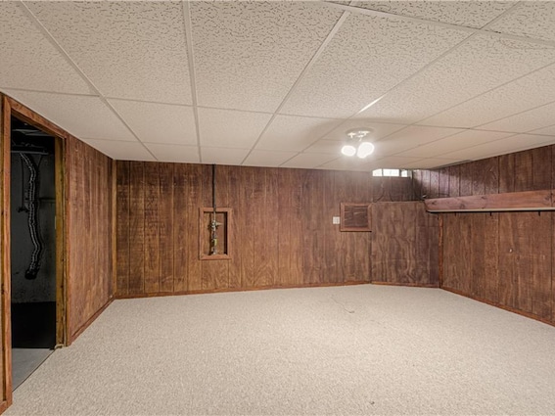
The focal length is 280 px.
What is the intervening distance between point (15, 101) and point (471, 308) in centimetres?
504

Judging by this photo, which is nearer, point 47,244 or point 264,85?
point 264,85

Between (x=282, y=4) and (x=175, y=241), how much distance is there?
152 inches

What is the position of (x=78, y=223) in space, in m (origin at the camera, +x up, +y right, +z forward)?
(-0.16, -2.03, 2.89)

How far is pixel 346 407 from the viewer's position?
5.87ft

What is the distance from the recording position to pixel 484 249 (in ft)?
12.6

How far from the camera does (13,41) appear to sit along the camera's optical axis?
1.22 m

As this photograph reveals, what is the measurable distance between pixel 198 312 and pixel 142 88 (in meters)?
2.74

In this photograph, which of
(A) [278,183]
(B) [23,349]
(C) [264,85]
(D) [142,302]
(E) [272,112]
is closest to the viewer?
(C) [264,85]

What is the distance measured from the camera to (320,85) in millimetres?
1637

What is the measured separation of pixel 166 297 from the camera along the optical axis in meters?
4.17

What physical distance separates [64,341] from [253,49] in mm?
3037

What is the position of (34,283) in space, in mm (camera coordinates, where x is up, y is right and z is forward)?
(-1023, -3293, 3836)

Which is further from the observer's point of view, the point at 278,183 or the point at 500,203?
the point at 278,183

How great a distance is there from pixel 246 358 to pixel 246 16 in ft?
7.97

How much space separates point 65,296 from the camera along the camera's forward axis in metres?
2.64

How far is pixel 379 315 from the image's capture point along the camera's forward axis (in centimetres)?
336

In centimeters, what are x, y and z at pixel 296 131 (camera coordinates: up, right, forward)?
(72, 18, 261)

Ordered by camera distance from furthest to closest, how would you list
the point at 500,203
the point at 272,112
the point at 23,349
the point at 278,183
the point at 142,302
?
the point at 278,183 > the point at 142,302 > the point at 500,203 > the point at 23,349 > the point at 272,112

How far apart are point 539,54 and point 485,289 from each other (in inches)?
139

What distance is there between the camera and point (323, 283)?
4.77 m

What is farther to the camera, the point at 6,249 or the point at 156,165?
the point at 156,165

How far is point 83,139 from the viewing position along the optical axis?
2.95m
